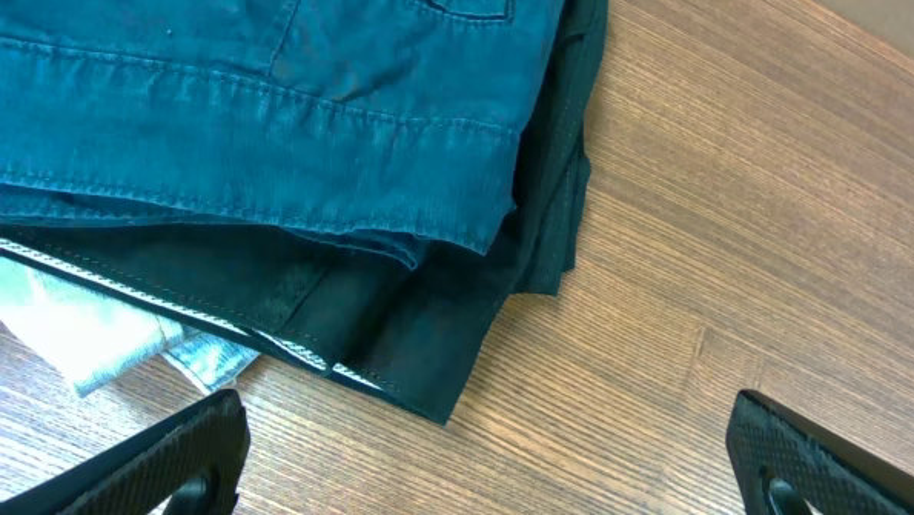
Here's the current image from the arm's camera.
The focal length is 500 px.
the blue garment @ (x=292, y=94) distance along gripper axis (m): 0.079
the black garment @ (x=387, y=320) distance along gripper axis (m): 0.071
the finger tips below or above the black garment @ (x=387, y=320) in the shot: below
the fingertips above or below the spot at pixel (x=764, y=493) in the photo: above
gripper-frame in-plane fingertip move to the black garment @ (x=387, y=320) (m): left by 0.035 and down by 0.029
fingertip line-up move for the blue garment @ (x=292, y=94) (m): left by 0.058 and up by 0.046
